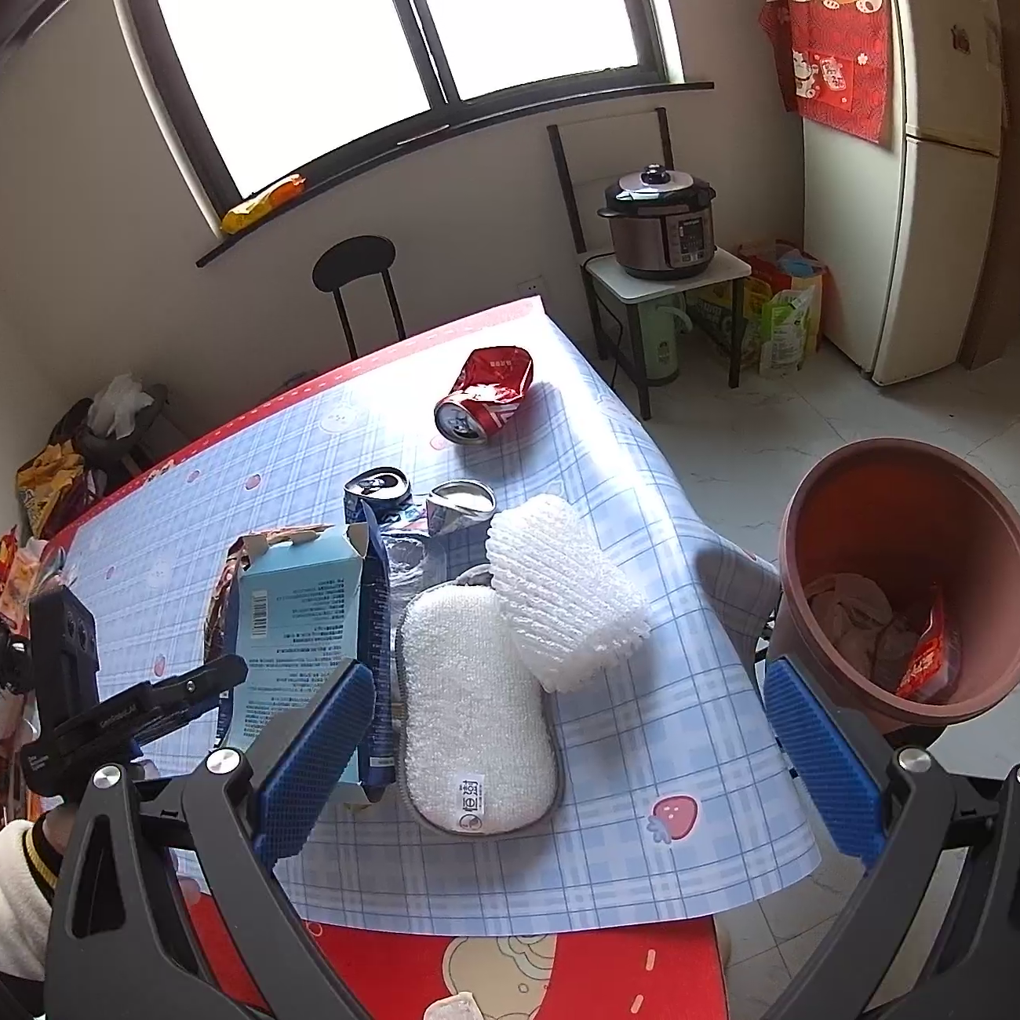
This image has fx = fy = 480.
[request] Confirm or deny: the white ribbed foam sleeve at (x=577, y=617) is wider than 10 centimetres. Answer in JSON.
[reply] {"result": false}
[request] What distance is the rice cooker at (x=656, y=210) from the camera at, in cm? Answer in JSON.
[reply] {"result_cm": 94.3}
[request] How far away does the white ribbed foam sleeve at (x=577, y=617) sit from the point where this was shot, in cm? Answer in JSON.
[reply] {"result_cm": 24.7}
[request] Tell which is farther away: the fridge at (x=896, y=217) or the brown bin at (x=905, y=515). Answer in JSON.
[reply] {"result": "fridge"}
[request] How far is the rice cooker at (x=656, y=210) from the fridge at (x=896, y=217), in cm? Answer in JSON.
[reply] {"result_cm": 68.5}
